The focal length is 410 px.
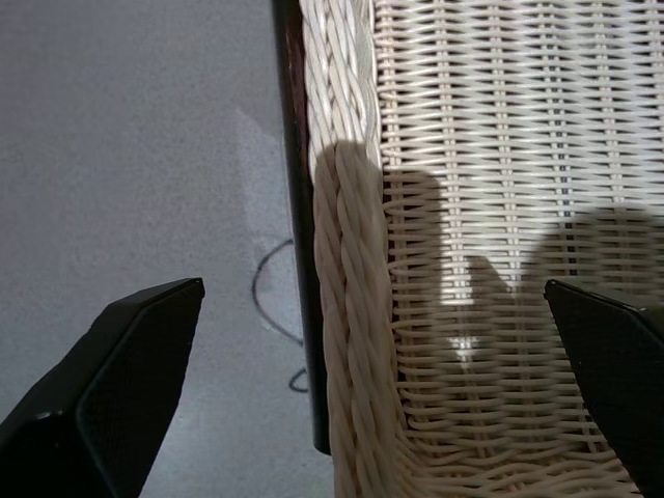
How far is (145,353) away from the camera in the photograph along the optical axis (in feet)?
0.27

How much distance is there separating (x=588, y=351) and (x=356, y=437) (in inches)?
2.70

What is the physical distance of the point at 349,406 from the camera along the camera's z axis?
0.404 ft

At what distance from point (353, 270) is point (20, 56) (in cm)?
74.4

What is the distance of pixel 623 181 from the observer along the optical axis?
7.32 inches

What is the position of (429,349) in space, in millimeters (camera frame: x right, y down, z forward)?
(43, 42, 176)

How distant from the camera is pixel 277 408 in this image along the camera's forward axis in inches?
21.28

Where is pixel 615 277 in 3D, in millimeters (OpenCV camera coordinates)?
(130, 11, 182)

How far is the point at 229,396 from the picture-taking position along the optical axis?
549mm

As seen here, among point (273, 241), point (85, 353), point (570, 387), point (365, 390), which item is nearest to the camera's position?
point (85, 353)

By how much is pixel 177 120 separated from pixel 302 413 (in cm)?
44.0

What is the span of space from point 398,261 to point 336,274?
0.200 feet

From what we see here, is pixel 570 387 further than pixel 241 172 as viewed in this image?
No

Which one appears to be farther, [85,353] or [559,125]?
[559,125]

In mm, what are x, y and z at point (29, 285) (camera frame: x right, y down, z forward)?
(-434, 48, 583)

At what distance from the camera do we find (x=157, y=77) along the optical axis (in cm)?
58.1

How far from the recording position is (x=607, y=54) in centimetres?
18.9

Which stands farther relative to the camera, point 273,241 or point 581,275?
point 273,241

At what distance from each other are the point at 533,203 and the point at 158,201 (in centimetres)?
51.5

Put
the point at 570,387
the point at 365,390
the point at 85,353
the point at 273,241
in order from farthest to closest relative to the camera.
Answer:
the point at 273,241, the point at 570,387, the point at 365,390, the point at 85,353

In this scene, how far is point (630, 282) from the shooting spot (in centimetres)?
18.2

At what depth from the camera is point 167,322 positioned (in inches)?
3.57

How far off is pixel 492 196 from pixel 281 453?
47.8 centimetres
